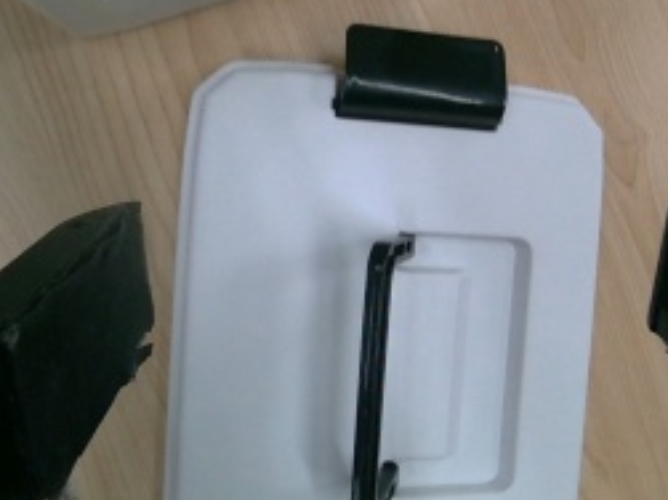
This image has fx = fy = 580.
With an aperture of 2 centimetres, is the gripper wide enough for the black clip at pixel (x=421, y=78)?
A) Yes
B) No
B)
which way does the white lid at pixel (x=280, y=317) need to move to get to the black clip at pixel (x=421, y=78)? left or right?
A) left
B) right
B)
To drag the white lid at pixel (x=280, y=317) across to the black clip at pixel (x=421, y=78), does it go up or down in the image?
A) up
B) down
A)
